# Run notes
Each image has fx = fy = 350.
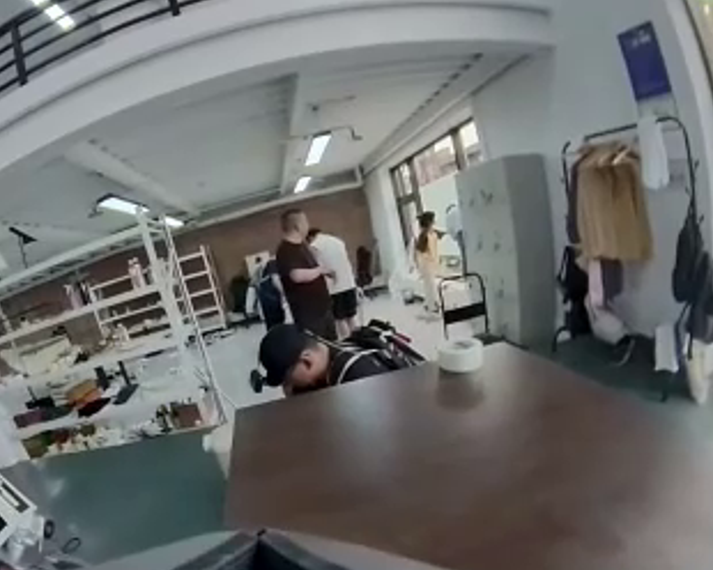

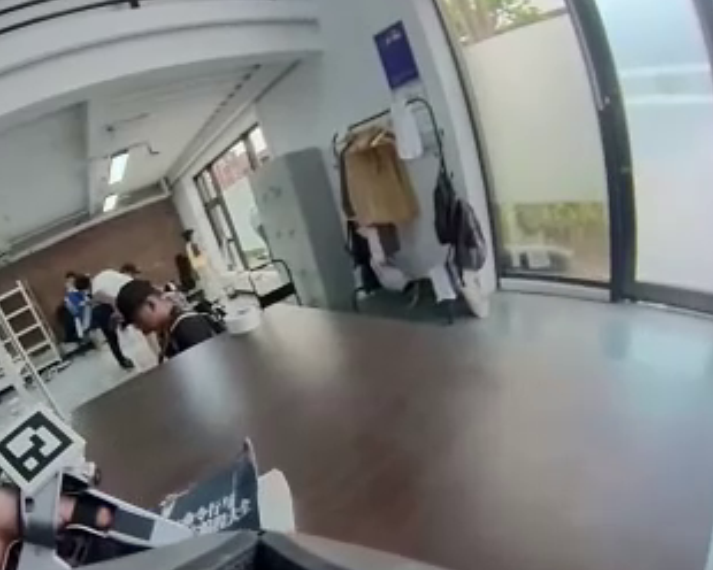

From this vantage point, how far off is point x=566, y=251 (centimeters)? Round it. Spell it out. Two hundred sixty-six centimetres.
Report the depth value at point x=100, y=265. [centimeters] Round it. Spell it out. Four hundred forty-six centimetres.
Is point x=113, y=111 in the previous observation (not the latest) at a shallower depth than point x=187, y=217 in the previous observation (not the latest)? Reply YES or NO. YES.
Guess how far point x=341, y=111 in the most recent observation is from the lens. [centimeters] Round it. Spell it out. Three hundred twenty-eight centimetres.
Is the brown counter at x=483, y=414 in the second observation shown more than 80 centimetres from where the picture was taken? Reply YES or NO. NO.
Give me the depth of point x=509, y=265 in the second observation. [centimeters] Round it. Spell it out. Three hundred seven centimetres.
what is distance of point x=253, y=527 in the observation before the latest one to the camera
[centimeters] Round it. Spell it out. Forty-one centimetres.
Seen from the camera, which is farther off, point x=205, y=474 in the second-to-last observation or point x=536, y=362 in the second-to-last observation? Point x=205, y=474 in the second-to-last observation.
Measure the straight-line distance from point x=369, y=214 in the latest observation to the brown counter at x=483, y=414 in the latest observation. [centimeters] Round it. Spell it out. Two hundred fifty-eight centimetres.
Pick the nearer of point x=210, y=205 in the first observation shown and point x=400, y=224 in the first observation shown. Point x=210, y=205 in the first observation shown.
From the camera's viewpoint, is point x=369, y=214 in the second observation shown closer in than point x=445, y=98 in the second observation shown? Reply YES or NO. NO.
